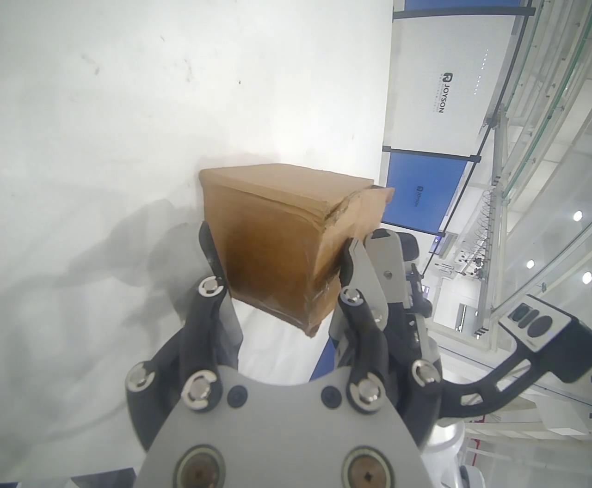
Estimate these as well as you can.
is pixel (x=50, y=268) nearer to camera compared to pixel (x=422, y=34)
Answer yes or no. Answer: Yes
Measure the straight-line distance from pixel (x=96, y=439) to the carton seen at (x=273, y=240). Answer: 6.0 inches
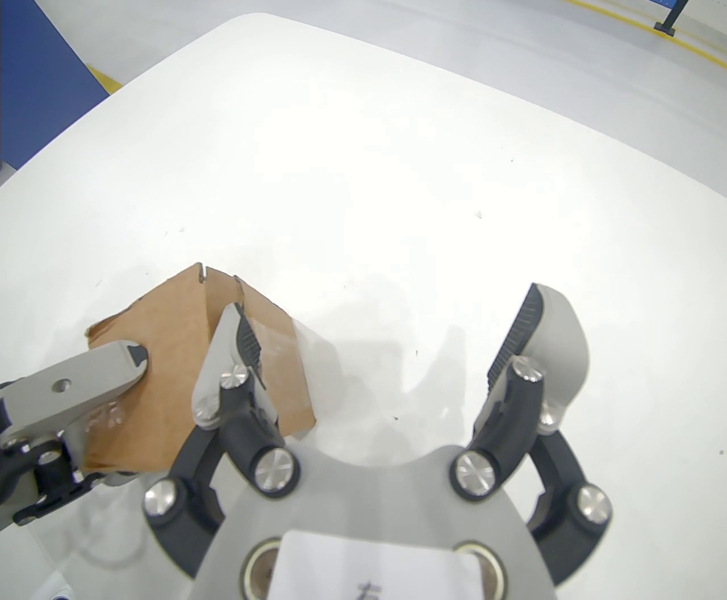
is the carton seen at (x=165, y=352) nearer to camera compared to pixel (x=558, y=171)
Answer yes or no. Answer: Yes
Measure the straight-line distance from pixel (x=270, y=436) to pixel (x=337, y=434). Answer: 5.0 inches
